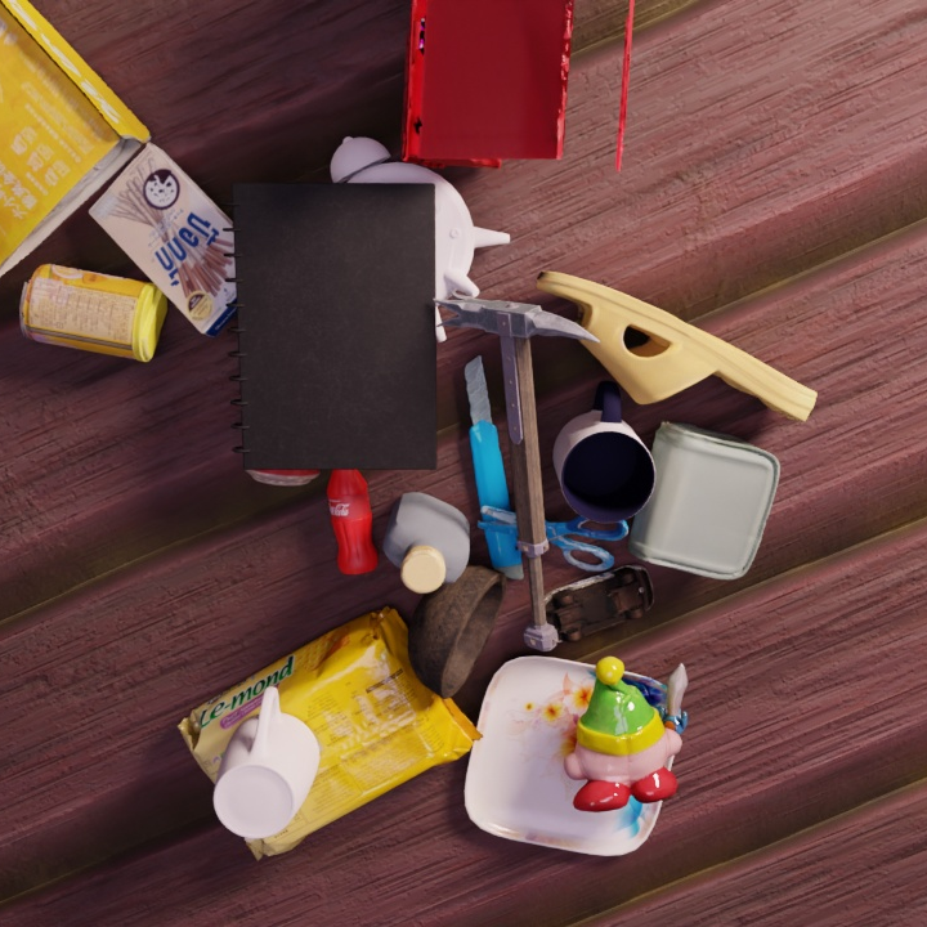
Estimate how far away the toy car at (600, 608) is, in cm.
107.6
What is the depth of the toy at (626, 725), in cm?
105.7
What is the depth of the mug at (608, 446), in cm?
101.3
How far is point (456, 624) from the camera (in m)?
1.012
